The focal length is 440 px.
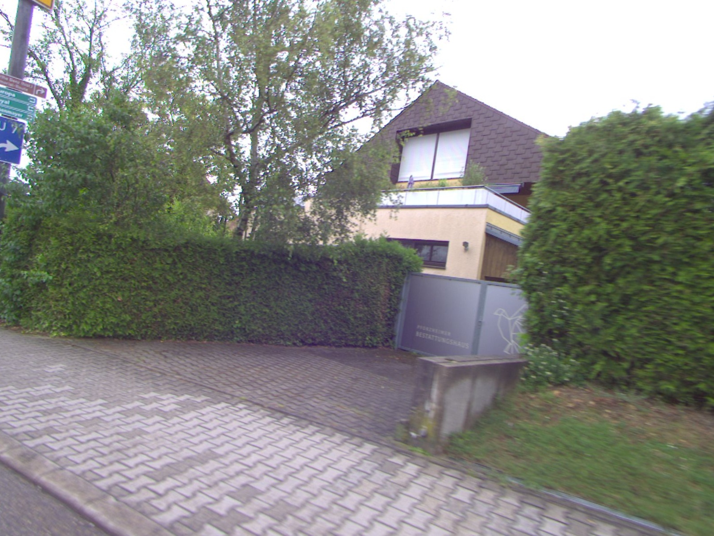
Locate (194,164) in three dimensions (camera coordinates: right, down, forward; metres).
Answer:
(-2.80, -1.71, 7.48)

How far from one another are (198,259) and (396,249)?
4.54 m

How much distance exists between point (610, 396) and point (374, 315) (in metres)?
5.86

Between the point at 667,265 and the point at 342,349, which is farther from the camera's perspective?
the point at 342,349

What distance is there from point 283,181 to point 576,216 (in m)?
5.31

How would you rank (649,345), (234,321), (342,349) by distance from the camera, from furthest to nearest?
(342,349) → (234,321) → (649,345)

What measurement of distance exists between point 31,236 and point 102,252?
4.67 ft

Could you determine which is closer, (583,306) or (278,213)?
(583,306)

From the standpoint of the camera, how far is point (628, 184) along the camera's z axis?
4.39m

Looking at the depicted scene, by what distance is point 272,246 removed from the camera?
8652 millimetres

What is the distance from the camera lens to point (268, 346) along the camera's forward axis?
28.3 feet

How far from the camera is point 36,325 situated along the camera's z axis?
6.89 m

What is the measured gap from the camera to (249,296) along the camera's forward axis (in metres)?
8.26

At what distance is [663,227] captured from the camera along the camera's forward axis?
4.15m

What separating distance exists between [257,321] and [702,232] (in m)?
6.75

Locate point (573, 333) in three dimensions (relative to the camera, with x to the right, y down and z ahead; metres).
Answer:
(2.29, 0.68, 4.78)

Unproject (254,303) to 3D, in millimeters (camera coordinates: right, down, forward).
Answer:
(-1976, 667, 8320)

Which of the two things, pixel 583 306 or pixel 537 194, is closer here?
pixel 583 306

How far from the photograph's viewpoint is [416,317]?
412 inches

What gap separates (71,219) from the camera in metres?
6.75

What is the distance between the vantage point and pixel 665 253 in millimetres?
4157

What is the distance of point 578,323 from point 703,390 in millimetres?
1142

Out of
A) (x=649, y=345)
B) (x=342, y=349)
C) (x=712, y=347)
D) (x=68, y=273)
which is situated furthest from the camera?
(x=342, y=349)
